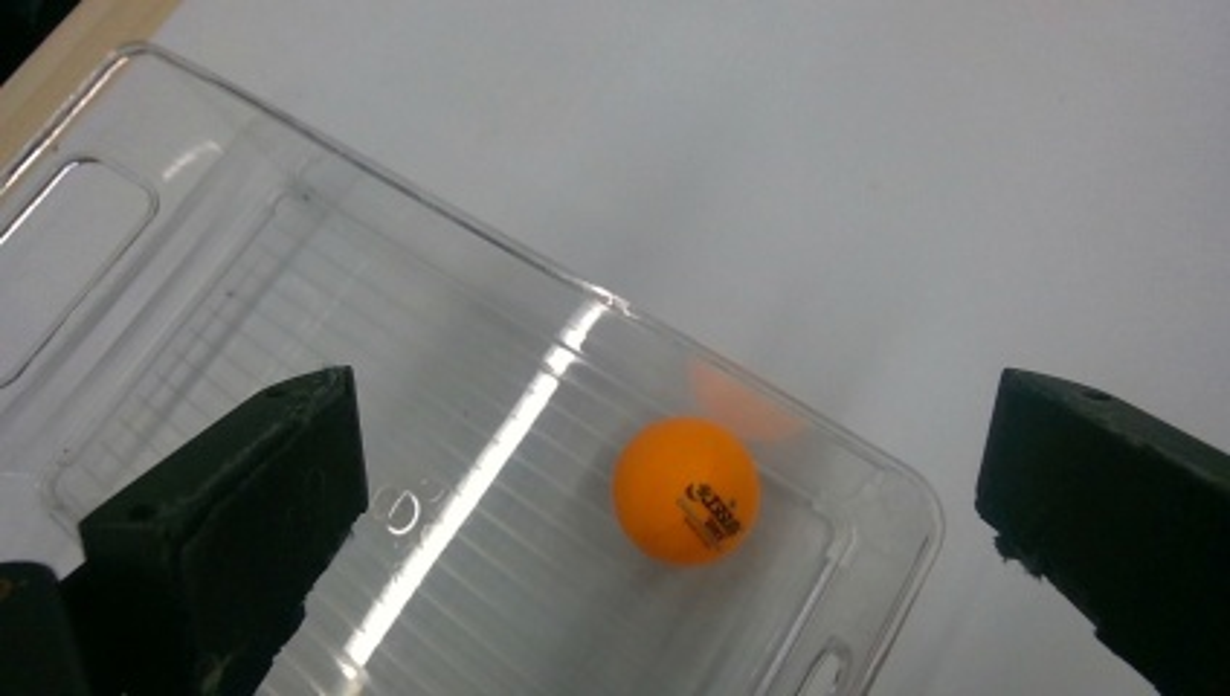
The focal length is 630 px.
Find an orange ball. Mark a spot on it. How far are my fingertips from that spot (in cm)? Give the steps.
Where the fingertips would meet: pixel (672, 384), depth: about 11.2 cm
Orange ball: pixel (686, 485), depth: about 16.4 cm
Ahead = object depth - fingertip depth = 16.4 - 11.2 = 5.2 cm
Right of the fingertips: about 0.9 cm
Down from the fingertips: about 3.0 cm
Straight-line distance = sqrt(ahead^2 + right^2 + down^2) = sqrt(5.2^2 + 0.9^2 + 3.0^2) = 6.1 cm
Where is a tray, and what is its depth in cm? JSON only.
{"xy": [224, 259], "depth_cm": 25.9}
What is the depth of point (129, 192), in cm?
28.3
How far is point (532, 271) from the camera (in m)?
0.233
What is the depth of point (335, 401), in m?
0.079
